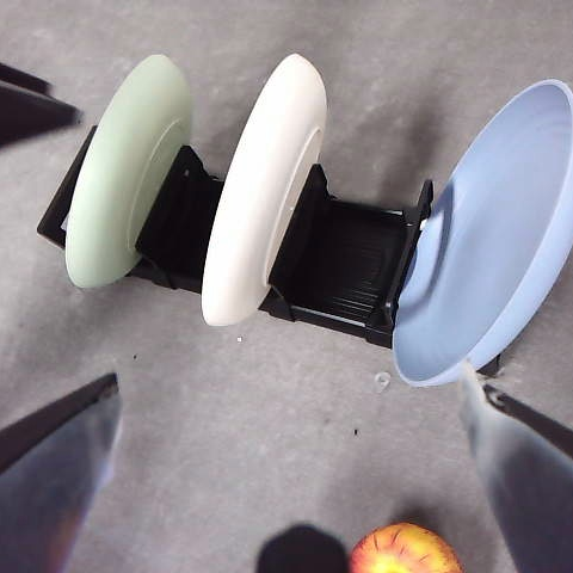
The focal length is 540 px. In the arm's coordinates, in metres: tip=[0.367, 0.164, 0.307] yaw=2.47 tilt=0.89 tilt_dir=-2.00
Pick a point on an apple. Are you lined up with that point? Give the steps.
Apple: pixel (400, 548)
Going straight down, the gripper lands at: (405, 507)
Gap right in the image ≈ 0.000 m
Gap up in the image ≈ -0.028 m
Image right, in the arm's axes = (cos(yaw), sin(yaw)) = (cos(2.47), sin(2.47)) = (-0.783, 0.622)
Image up, in the arm's axes = (-sin(yaw), cos(yaw)) = (-0.622, -0.783)
Move = gap right × image right + gap up × image up = 0.000 × (-0.783, 0.622) + (-0.028) × (-0.622, -0.783) = (0.017, 0.022) m
New position = tip + move = (0.367, 0.164) + (0.017, 0.022) = (0.384, 0.186) m
Length of the move = √(0.017² + 0.022²) = 0.028 m
Lined up (within 0.02 m)? 0.028 ≥ 0.02, so no
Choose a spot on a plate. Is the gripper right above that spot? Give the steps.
Plate: pixel (498, 235)
Going straight down, the gripper lands at: (405, 507)
Gap right in the image ≈ 0.082 m
Gap up in the image ≈ 0.153 m
Image right, in the arm's axes = (cos(yaw), sin(yaw)) = (cos(2.47), sin(2.47)) = (-0.783, 0.622)
Image up, in the arm's axes = (-sin(yaw), cos(yaw)) = (-0.622, -0.783)
Move = gap right × image right + gap up × image up = 0.082 × (-0.783, 0.622) + 0.153 × (-0.622, -0.783) = (-0.159, -0.069) m
New position = tip + move = (0.367, 0.164) + (-0.159, -0.069) = (0.208, 0.095) m
Length of the move = √((-0.159)² + (-0.069)²) = 0.173 m
Lined up (within 0.02 m)? 0.173 ≥ 0.02, so no
